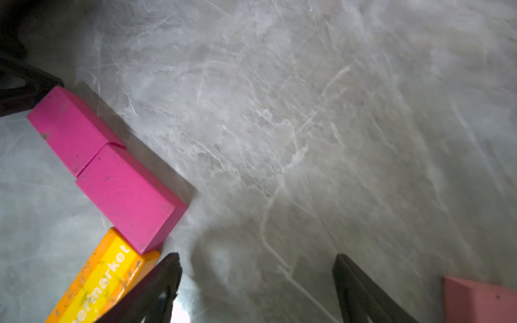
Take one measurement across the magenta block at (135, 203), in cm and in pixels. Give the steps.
Real size ≈ 6.2 cm
Edges: (90, 162), (168, 234)
Size in pixels = √((168 - 90)² + (234 - 162)²) = 106 px
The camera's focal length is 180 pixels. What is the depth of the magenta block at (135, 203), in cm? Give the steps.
Depth = focal length × real size / size in pixels = 180 × 6.2 / 106 = 10.5 cm
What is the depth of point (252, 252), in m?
0.104
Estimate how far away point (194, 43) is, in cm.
13.8
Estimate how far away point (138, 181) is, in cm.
10.4
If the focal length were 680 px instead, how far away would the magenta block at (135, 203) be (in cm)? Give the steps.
Depth = focal length × real size / size in pixels = 680 × 6.2 / 106 = 39.8 cm
